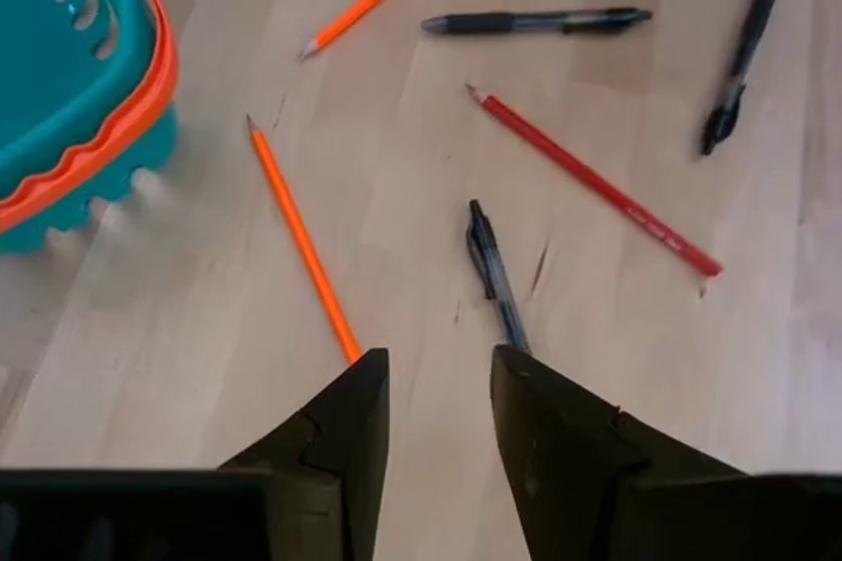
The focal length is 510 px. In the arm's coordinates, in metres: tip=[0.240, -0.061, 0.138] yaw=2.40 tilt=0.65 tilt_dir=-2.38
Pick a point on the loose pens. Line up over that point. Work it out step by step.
Loose pens: at (496, 278)
Going straight down, the gripper lands at: (389, 411)
Error right in the picture ≈ 0.056 m
Error up in the picture ≈ 0.068 m
Picture right, in the arm's axes = (cos(yaw), sin(yaw)) = (cos(2.40), sin(2.40)) = (-0.737, 0.675)
Picture up, in the arm's axes = (-sin(yaw), cos(yaw)) = (-0.675, -0.737)
Move = error right × picture right + error up × picture up = 0.056 × (-0.737, 0.675) + 0.068 × (-0.675, -0.737) = (-0.087, -0.012) m
New position = tip + move = (0.240, -0.061) + (-0.087, -0.012) = (0.153, -0.073) m
Distance to move = √((-0.087)² + (-0.012)²) = 0.088 m
Lined up already (within 0.02 m)? 0.088 ≥ 0.02, so no
